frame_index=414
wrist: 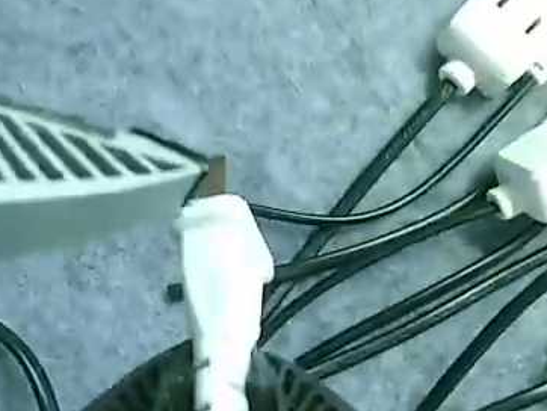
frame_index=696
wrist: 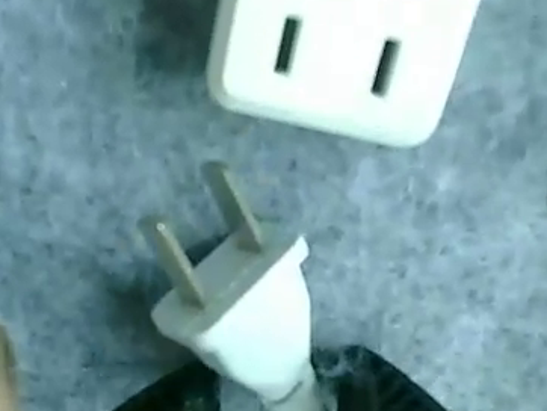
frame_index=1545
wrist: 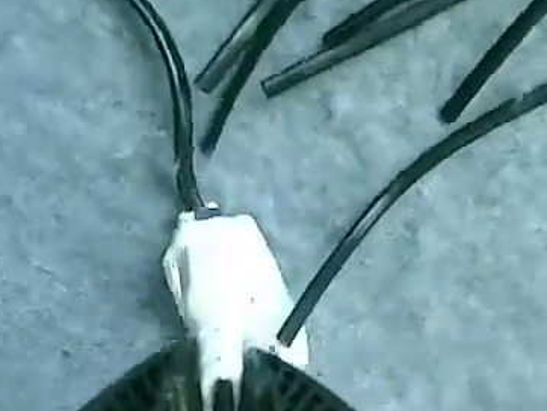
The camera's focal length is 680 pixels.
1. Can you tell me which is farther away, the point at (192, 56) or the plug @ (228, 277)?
The point at (192, 56).
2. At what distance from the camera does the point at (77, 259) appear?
About 20.9 centimeters.
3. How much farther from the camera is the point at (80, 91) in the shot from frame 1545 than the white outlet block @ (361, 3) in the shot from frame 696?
11.8 centimeters.
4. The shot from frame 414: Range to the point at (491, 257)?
About 21.2 centimeters.
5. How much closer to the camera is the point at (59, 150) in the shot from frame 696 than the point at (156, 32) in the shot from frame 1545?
8.5 centimeters.
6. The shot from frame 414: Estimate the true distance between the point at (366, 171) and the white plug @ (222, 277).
About 10.4 centimeters.
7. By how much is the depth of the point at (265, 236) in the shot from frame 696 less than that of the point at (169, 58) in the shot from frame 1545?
8.7 centimeters.
